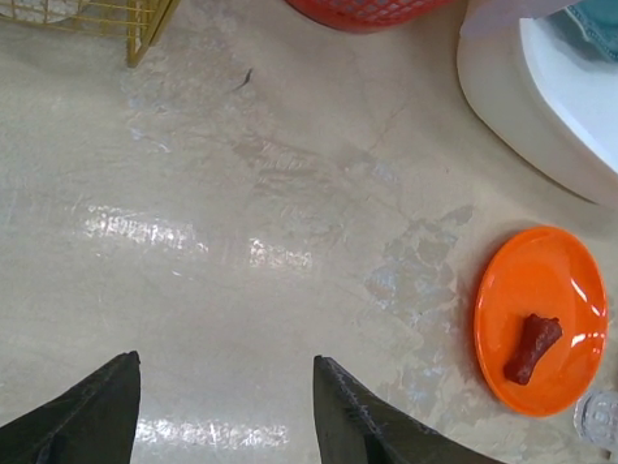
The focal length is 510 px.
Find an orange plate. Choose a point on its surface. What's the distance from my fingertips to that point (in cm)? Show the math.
Where the fingertips would meet: pixel (224, 364), depth ≈ 14.8 cm
Orange plate: pixel (544, 273), depth ≈ 41.3 cm
Forward = object depth - fingertip depth = 41.3 - 14.8 = 26.5 cm
Right of the fingertips ≈ 24.8 cm
Down from the fingertips ≈ -3.1 cm
Distance = sqrt(forward^2 + right^2 + down^2) = sqrt(26.5^2 + 24.8^2 + (-3.1)^2) = 36.4 cm
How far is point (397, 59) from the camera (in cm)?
36.5
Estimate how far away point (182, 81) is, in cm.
30.4
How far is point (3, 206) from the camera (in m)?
0.27
